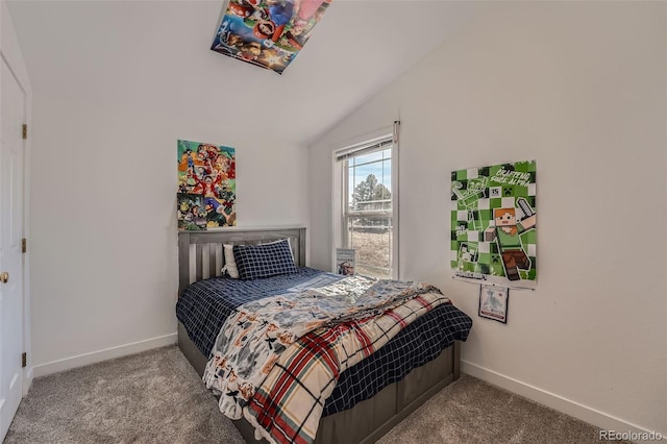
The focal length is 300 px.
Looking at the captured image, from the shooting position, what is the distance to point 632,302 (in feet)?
5.34

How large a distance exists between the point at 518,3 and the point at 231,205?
285 centimetres

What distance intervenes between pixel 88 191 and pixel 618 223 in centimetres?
361

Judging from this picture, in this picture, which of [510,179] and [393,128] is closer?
[510,179]

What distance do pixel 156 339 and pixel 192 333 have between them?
0.75 metres

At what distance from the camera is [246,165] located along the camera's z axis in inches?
127

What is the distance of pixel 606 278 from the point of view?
5.61 ft

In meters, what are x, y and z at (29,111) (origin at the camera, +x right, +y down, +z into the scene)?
(-2.11, -0.77, 2.09)

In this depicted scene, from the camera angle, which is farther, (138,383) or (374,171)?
(374,171)

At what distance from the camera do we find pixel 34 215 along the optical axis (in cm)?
219

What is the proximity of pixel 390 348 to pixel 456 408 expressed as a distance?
0.69m

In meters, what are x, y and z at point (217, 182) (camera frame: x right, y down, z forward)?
(-1.15, -0.39, 2.99)

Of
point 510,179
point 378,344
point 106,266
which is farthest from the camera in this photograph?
point 106,266

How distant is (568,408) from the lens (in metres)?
1.82

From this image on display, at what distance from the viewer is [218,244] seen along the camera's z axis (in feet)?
9.83

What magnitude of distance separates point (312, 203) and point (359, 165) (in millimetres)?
813

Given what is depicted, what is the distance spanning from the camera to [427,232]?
2.54 metres

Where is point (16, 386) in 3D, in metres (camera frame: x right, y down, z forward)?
(-1.92, 0.99, 1.82)

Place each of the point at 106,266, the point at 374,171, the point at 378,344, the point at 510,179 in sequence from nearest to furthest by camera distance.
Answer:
the point at 378,344
the point at 510,179
the point at 106,266
the point at 374,171

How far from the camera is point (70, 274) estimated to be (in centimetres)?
233

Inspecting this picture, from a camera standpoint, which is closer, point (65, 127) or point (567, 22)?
point (567, 22)

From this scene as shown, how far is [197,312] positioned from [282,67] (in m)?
2.07

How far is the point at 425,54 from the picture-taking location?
2.53 meters
